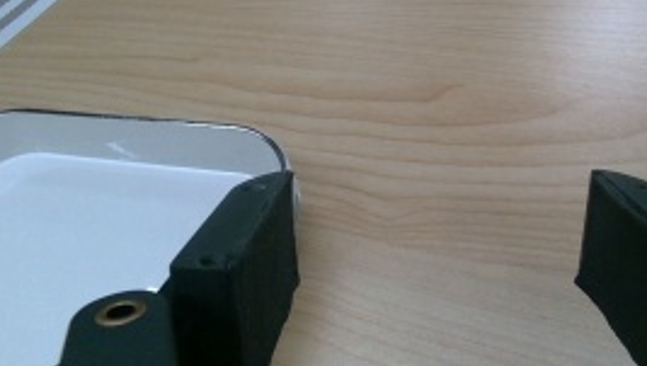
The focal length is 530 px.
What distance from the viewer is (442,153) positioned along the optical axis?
20.3cm

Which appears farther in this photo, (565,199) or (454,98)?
(454,98)

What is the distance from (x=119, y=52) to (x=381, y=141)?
16.7 centimetres

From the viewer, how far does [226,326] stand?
7.3 cm

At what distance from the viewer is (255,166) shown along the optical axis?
20.5cm

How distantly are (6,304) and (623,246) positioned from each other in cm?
19.9

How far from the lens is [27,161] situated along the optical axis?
9.34 inches

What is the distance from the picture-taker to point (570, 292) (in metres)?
0.155

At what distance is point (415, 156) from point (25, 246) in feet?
0.493

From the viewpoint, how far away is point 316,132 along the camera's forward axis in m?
0.226

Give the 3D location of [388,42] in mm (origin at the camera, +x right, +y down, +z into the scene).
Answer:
(32, -69, 255)

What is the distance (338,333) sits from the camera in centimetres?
16.6

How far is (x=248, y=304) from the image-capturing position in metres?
0.077

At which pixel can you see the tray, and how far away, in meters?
(39, 238), 0.214 meters

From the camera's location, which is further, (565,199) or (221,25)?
(221,25)

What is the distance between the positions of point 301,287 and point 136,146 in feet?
0.303

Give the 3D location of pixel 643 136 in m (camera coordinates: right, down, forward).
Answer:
(0.121, -0.017, 0.184)

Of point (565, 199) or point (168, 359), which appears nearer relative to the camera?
point (168, 359)
